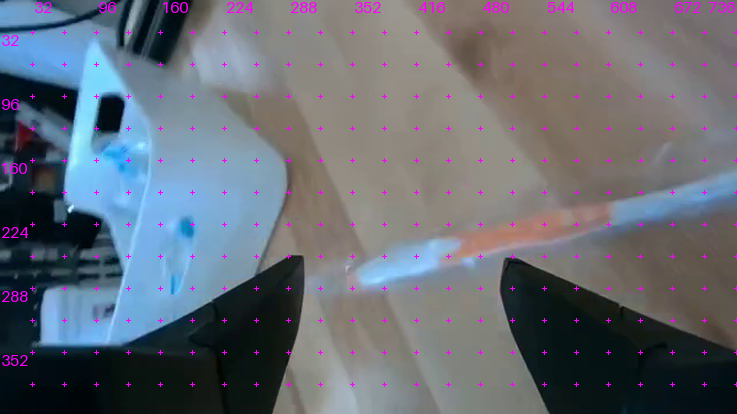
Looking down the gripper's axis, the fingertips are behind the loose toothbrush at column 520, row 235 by 2.8 cm.
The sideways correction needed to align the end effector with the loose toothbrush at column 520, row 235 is 4.5 cm right.
